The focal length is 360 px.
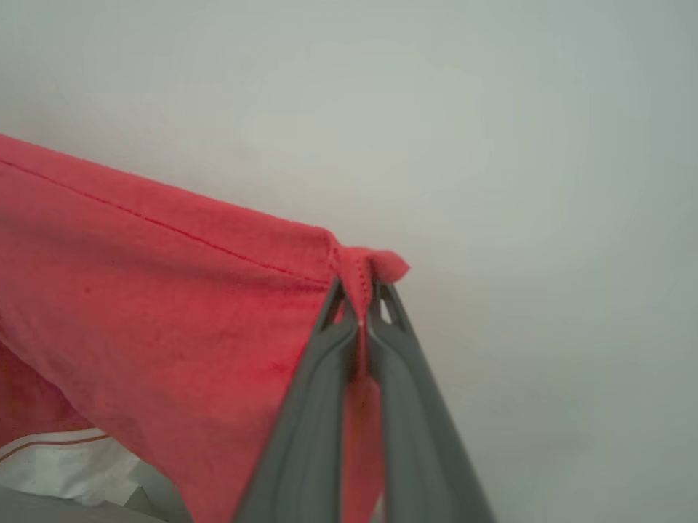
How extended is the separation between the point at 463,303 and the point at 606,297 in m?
0.086

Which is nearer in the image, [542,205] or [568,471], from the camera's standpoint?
[542,205]

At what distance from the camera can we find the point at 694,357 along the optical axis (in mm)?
211

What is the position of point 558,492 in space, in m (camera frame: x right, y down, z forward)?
(0.173, 0.191, 0.281)

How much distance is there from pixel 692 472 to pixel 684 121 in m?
0.255

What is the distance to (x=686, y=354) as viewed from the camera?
21.1cm

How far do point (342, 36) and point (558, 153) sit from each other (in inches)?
5.32

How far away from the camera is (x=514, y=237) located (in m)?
0.211

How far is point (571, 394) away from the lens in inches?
9.58

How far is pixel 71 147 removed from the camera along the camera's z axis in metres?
0.268

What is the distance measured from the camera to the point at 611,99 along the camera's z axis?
0.172 metres

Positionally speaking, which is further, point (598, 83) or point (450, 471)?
point (598, 83)

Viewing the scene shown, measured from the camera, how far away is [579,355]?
0.755ft

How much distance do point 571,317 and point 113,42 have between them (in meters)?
0.345

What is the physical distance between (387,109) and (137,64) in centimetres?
16.7

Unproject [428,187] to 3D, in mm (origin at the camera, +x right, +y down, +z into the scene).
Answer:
(48, -45, 213)

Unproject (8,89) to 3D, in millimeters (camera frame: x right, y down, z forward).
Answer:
(-259, -131, 263)

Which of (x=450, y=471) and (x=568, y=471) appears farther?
(x=568, y=471)

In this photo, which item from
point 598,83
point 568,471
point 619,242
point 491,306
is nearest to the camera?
point 598,83

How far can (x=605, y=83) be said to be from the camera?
0.170 m

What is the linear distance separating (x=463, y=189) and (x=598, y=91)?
0.082m

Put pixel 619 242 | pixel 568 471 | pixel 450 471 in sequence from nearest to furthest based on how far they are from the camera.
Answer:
pixel 450 471, pixel 619 242, pixel 568 471

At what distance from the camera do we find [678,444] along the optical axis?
23.7 centimetres
